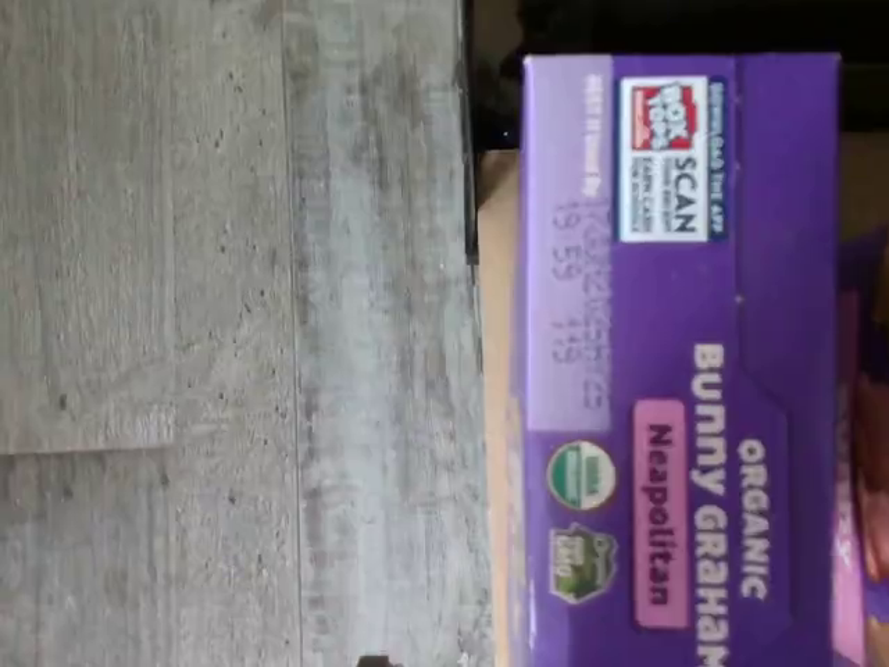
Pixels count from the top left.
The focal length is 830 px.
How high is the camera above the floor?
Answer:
The camera is at 39.8 centimeters.
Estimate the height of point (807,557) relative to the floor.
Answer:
Its height is 27.5 centimeters.
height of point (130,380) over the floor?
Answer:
It's 0.0 centimeters up.
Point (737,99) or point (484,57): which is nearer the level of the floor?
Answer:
It's point (484,57).
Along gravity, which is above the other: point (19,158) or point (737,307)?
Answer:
Point (737,307) is higher.
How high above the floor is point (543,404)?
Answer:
Its height is 27.5 centimeters.
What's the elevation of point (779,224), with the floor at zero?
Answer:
It's 27.6 centimeters up.
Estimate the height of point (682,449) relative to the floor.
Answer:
Its height is 27.7 centimeters.
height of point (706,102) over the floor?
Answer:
It's 27.7 centimeters up.
